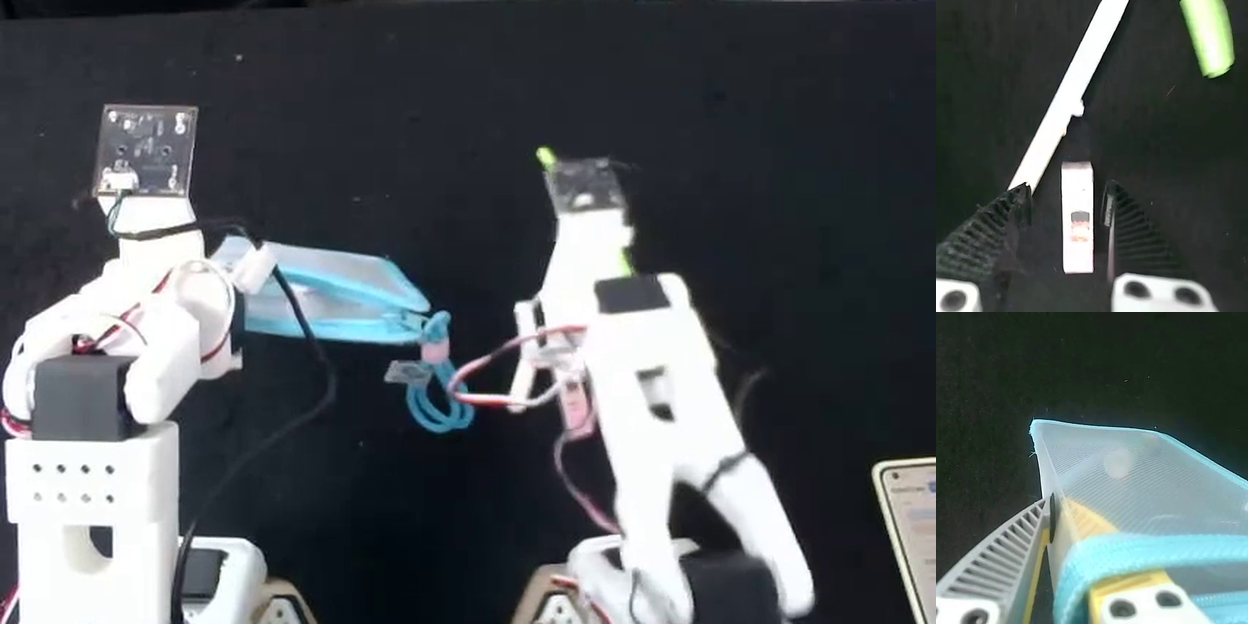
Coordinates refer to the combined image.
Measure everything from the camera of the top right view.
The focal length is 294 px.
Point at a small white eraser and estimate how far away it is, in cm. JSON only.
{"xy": [1076, 224], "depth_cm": 15.8}
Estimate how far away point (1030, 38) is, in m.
0.154
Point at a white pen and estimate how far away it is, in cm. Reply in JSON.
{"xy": [1063, 111], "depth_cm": 15.9}
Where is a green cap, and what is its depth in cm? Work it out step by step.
Location: (1207, 36)
Opposite edges: (1191, 40), (1231, 28)
Size in the image = √((1231 − 1191)² + (40 − 28)²) = 42 px
True size ≈ 2.0 cm
Depth = focal length × true size ÷ size in the image = 294 × 2.0 ÷ 42 = 14.0 cm
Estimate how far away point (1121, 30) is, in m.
0.149
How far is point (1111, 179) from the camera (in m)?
0.166
